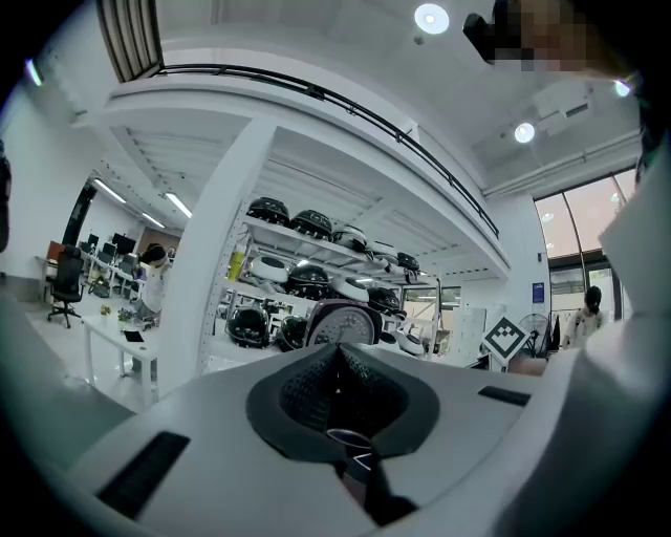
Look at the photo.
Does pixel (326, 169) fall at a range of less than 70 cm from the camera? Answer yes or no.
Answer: No.
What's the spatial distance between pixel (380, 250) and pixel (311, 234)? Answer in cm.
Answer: Roughly 60.6 cm.
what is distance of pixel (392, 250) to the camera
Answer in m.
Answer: Roughly 1.353 m.
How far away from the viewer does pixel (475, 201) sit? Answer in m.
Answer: Roughly 2.672 m.
